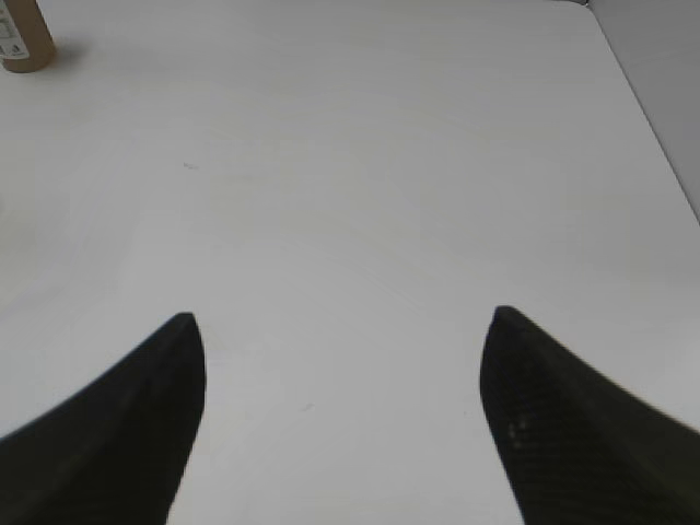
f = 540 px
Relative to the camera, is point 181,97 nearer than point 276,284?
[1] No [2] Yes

[1] No

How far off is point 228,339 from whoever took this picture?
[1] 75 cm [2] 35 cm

[2] 35 cm

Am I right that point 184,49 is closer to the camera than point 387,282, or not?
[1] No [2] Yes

[1] No

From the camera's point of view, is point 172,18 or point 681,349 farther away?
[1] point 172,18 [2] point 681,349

[1] point 172,18

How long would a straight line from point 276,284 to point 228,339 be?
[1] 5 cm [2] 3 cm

[1] 5 cm

